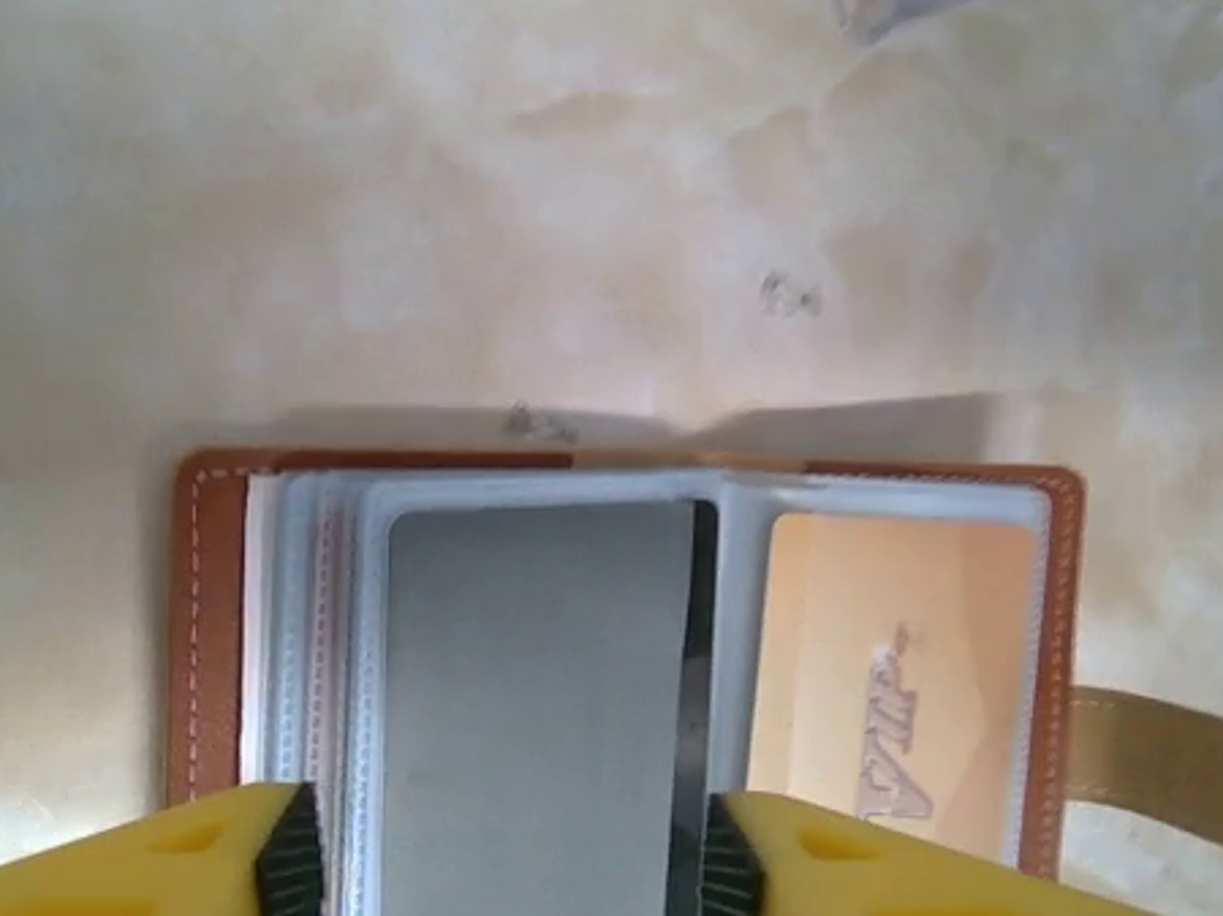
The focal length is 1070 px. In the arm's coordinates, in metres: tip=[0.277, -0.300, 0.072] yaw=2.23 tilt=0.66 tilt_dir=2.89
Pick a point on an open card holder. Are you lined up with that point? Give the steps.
Open card holder: at (210, 631)
Where the gripper would land if lowered straight down: (323, 703)
Gap right in the picture ~ -0.012 m
Gap up in the picture ~ 0.009 m
Picture right, in the arm's axes = (cos(yaw), sin(yaw)) = (cos(2.23), sin(2.23)) = (-0.612, 0.790)
Picture up, in the arm's axes = (-sin(yaw), cos(yaw)) = (-0.790, -0.612)
Move = gap right * picture right + gap up * picture up = -0.012 * (-0.612, 0.790) + 0.009 * (-0.790, -0.612) = (0.000, -0.015) m
Target = tip + move = (0.277, -0.300) + (0.000, -0.015) = (0.277, -0.315) m
Length of the move = sqrt(0.000**2 + (-0.015)**2) = 0.015 m
Lined up (within 0.02 m)? 0.015 < 0.02, so yes
